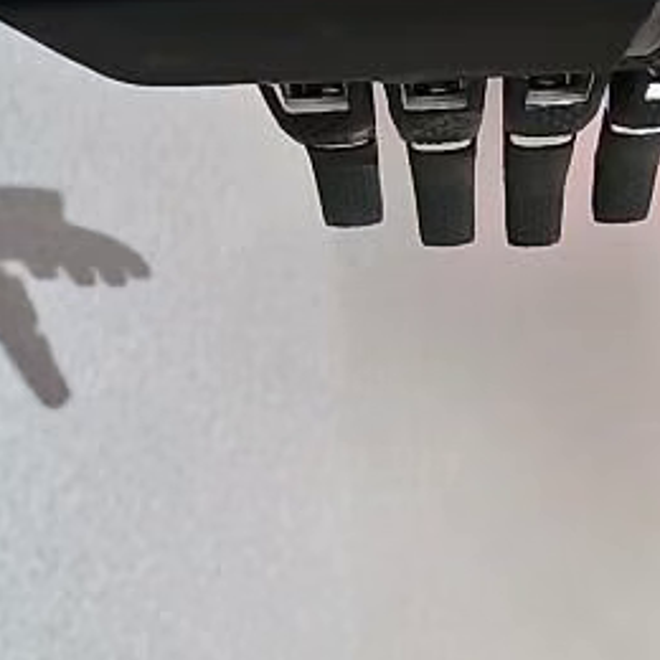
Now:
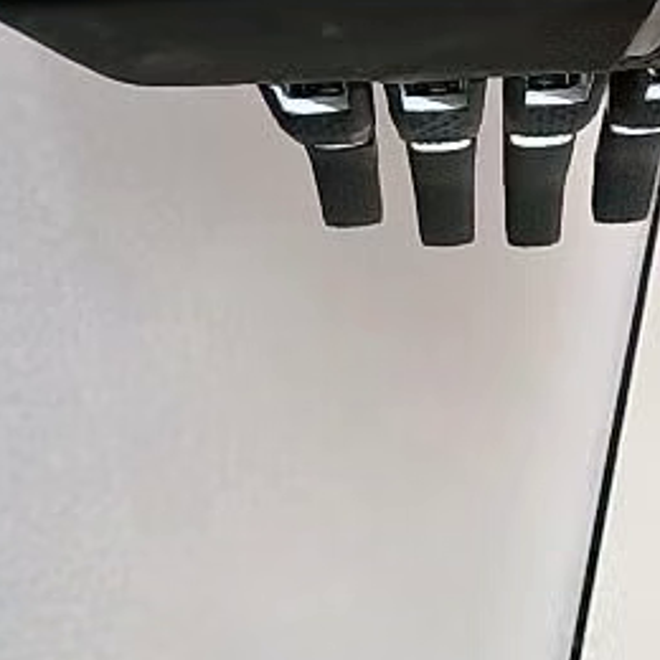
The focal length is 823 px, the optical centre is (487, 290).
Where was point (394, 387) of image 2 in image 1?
[600, 584]
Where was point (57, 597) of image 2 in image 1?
out of view
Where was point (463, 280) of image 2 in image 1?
out of view
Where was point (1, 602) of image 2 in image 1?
out of view
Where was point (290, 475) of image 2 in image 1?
out of view
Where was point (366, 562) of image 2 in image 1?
out of view
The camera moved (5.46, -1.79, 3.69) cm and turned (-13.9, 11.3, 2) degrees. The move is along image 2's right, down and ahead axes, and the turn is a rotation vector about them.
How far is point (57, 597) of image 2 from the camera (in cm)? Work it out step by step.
Same point in image 1: out of view, so can't triangulate
Depth by eye ≈ 66.4 cm
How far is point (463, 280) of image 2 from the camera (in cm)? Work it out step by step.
Same point in image 1: out of view, so can't triangulate
Depth by eye ≈ 112.4 cm
